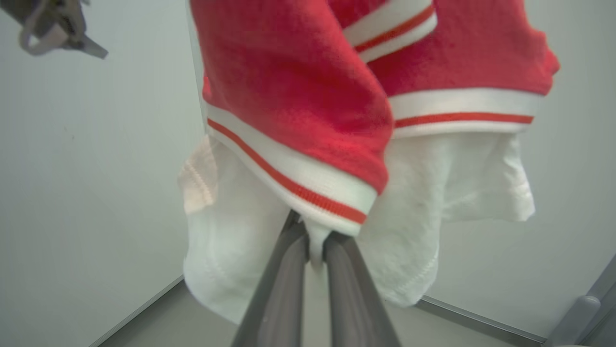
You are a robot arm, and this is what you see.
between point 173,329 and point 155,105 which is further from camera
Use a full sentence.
In this photo, of point 173,329 and point 155,105, the more distant one is point 173,329.
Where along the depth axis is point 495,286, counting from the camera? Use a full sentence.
The camera sees point 495,286 at a depth of 0.536 m.
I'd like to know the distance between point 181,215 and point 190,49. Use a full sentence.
Point 181,215 and point 190,49 sit about 0.417 m from each other.
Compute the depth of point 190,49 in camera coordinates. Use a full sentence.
From the viewpoint of this photo, point 190,49 is 0.548 m away.
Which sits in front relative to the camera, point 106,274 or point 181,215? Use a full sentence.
Between point 181,215 and point 106,274, the nearer to the camera turns out to be point 106,274.
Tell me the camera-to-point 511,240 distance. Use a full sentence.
Along the camera's viewing axis, point 511,240 is 0.490 m out.
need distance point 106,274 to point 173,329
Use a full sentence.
As the crow flies, point 106,274 to point 173,329 is 0.240 m.
